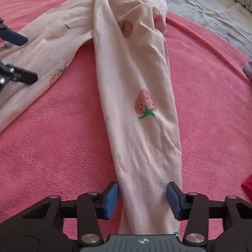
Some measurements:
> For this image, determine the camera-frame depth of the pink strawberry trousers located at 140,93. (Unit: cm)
That's 15.9 cm.
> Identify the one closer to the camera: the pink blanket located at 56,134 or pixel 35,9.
The pink blanket located at 56,134 is in front.
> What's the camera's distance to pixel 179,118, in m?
Close to 0.202 m.
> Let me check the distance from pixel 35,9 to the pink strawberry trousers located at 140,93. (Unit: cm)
Looks like 29.0 cm.
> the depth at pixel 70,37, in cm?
Looks like 22.1 cm.
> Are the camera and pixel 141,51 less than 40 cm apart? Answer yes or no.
yes
